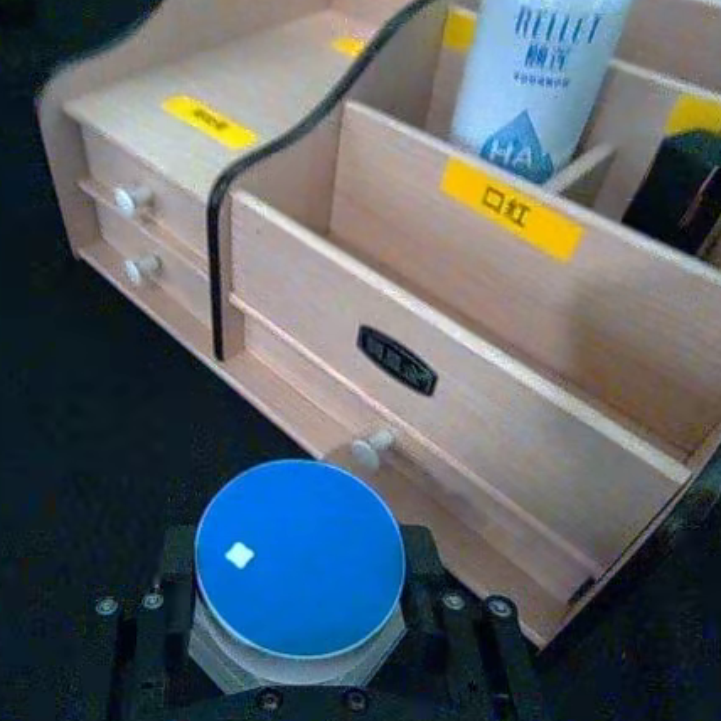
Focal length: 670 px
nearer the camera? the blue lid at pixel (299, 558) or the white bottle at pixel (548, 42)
the blue lid
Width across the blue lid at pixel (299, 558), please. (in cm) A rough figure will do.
roughly 5cm
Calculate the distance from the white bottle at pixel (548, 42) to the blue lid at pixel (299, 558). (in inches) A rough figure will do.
roughly 6in
